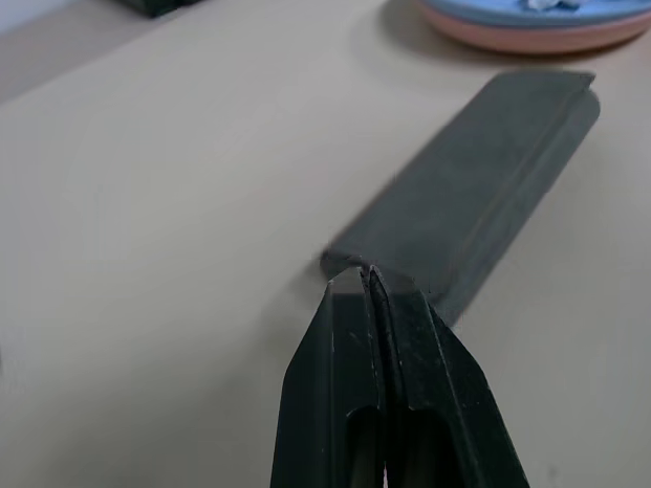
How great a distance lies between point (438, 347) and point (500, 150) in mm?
141

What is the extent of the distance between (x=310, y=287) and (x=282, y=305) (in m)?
0.014

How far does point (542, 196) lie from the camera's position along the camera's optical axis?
0.625 feet

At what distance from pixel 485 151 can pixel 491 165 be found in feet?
0.034

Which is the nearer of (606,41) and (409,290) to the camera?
(409,290)

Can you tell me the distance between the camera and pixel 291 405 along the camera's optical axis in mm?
61

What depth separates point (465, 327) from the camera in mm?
162

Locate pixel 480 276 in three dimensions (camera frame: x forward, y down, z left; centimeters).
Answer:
(16.5, 1.3, -6.2)

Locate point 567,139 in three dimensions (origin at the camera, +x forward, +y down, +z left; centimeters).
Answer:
(19.1, -4.9, -11.3)

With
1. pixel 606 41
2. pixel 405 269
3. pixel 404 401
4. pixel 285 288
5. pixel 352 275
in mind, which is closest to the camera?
pixel 404 401

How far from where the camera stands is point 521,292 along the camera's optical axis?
0.549 feet

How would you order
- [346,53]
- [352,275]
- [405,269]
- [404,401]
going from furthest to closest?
[346,53], [405,269], [352,275], [404,401]

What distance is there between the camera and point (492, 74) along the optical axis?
0.270 metres

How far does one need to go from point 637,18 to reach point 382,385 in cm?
29.3

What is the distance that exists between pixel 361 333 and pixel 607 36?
10.83 inches

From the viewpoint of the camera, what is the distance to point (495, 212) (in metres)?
0.159

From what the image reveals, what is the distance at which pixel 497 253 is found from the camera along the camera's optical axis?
172mm

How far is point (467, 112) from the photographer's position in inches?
8.03

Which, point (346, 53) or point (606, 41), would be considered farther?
point (346, 53)

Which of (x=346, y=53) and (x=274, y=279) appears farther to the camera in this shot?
(x=346, y=53)

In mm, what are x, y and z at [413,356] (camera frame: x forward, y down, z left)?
(64, 17, -14)

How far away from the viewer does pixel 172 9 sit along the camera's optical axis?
1.505ft

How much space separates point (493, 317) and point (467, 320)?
0.010 metres
